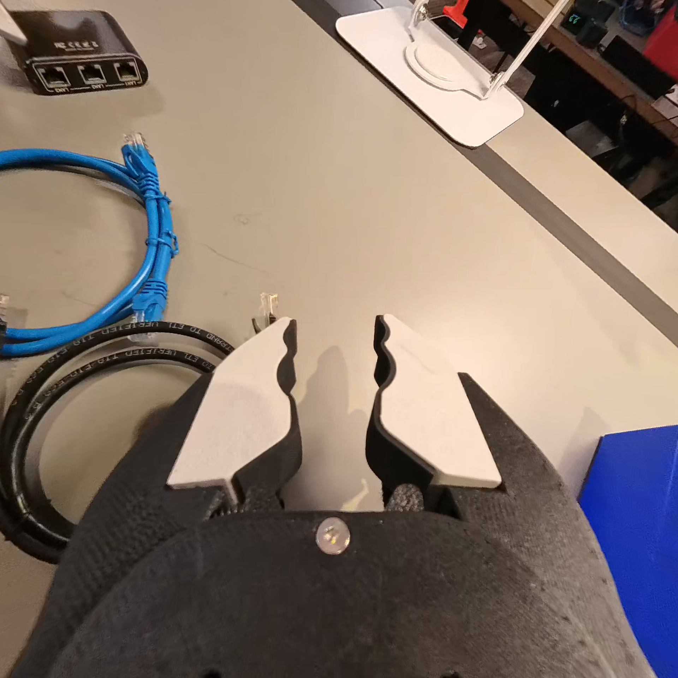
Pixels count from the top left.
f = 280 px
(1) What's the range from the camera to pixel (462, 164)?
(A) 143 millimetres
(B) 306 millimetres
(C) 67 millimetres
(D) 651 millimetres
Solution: (B) 306 millimetres
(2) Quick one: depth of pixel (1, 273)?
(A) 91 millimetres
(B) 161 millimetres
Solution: (B) 161 millimetres
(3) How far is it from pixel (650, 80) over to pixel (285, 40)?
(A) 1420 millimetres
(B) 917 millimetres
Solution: (A) 1420 millimetres
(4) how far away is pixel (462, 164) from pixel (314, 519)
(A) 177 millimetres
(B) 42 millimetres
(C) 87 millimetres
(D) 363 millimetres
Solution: (D) 363 millimetres
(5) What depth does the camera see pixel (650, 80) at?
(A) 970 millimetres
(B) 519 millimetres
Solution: (A) 970 millimetres
